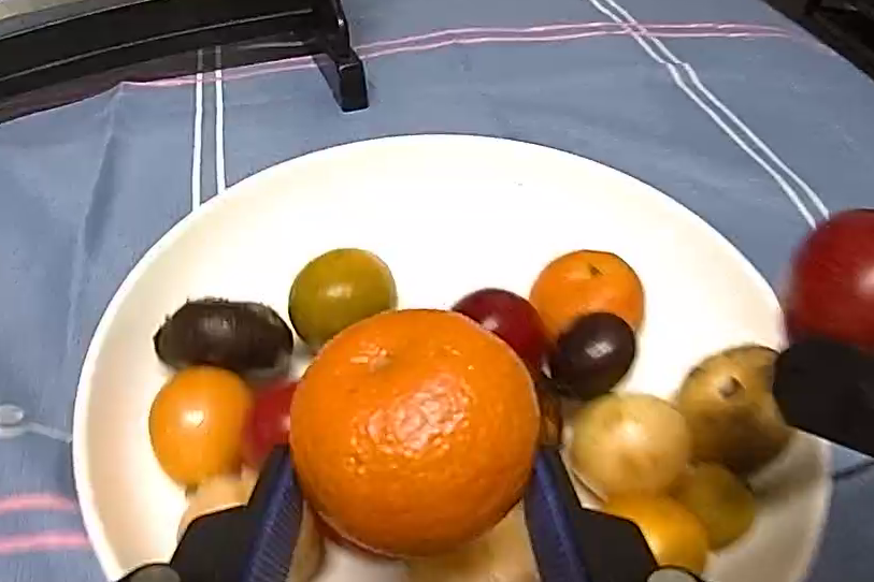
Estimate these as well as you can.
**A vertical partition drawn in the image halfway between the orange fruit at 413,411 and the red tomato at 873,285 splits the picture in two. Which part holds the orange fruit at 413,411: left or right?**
Left

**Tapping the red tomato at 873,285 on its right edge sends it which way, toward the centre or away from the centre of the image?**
Toward the centre

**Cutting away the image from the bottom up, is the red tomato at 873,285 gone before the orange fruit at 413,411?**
No

